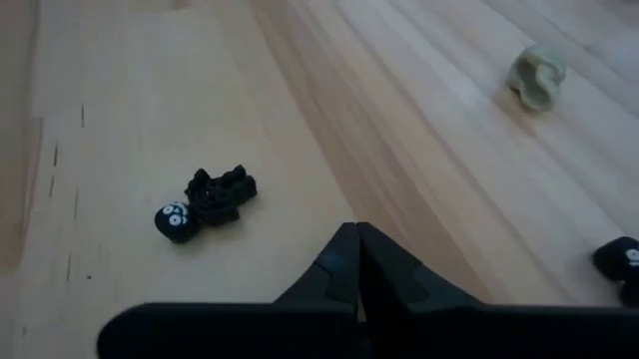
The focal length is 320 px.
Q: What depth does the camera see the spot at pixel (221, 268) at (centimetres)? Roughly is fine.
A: 11 centimetres
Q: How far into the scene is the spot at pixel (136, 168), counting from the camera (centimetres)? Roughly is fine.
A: 13 centimetres
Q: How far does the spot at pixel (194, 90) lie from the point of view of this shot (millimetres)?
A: 154 millimetres
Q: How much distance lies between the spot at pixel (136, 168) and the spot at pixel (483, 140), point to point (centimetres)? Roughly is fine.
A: 15 centimetres
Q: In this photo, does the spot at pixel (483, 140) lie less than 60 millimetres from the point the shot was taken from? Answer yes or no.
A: no
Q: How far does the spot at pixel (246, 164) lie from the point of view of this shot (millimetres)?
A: 133 millimetres
